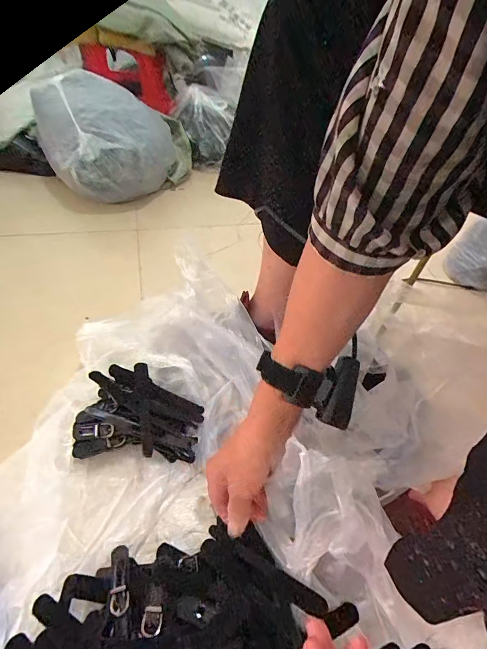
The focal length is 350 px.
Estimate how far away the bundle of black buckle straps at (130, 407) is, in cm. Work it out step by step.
Endpoints: (75, 417), (204, 417)
Real size ≈ 15.8 cm
Size in pixels = 204 - 75 = 129 px
Depth = focal length × real size / size in pixels = 350 × 15.8 / 129 = 42.9 cm
